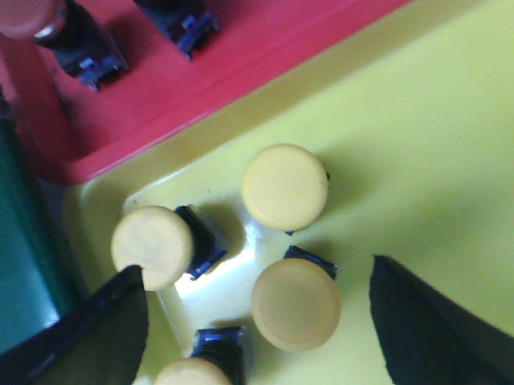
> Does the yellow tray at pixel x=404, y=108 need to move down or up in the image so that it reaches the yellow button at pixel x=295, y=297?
down
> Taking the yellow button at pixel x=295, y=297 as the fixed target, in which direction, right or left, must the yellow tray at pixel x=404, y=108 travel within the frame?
left
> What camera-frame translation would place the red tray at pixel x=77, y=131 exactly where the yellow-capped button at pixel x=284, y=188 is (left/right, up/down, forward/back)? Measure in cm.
right by 13.4 centimeters, down by 3.8 centimeters, back by 9.9 centimeters
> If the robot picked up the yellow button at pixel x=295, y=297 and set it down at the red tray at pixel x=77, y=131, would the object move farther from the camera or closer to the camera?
farther
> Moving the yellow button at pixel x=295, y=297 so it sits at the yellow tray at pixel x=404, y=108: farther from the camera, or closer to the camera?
farther
